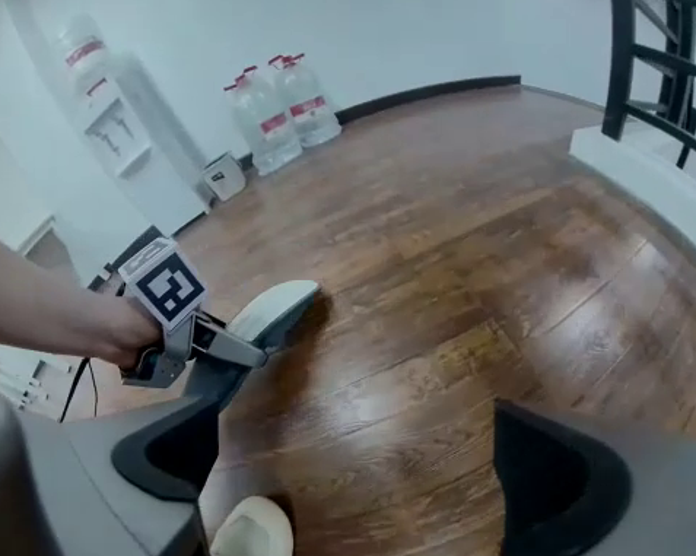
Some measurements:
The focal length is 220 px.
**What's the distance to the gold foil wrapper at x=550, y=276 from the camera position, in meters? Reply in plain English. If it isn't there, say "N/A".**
N/A

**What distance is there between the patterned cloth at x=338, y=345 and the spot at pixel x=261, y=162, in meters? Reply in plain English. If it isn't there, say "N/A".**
N/A

